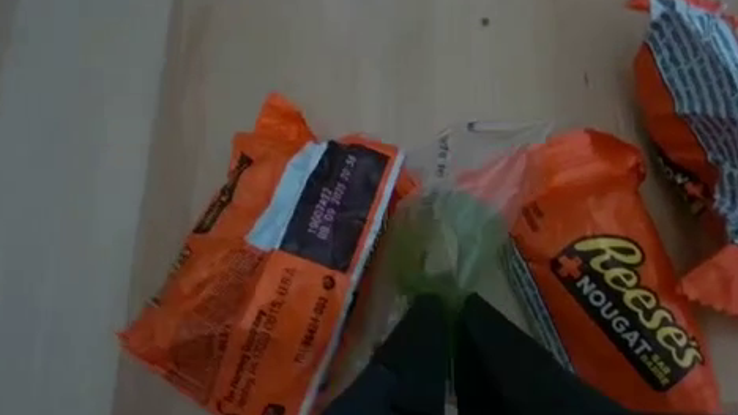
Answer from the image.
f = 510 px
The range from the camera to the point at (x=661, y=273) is 10.3 cm.
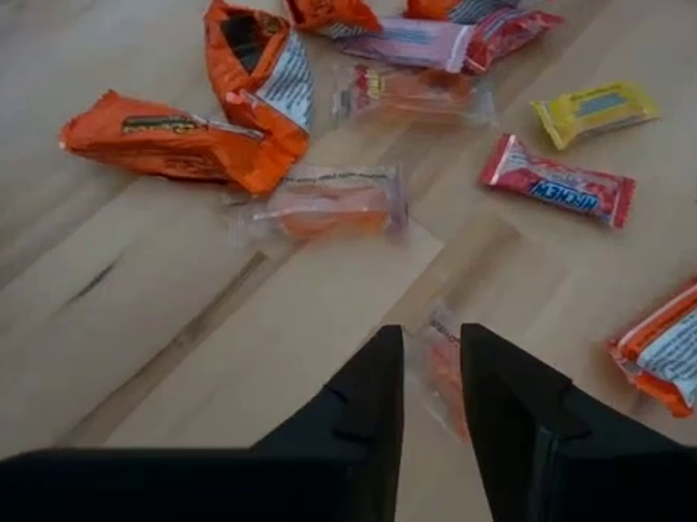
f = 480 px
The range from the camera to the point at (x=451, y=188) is 19.9 cm.
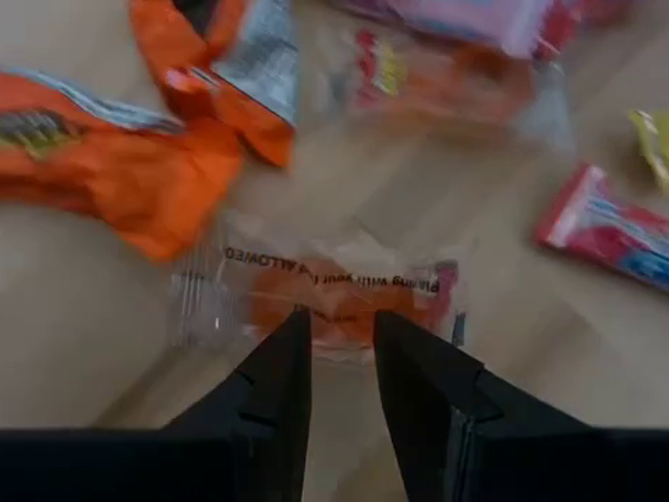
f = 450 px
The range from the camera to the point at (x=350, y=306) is 11.6 cm.
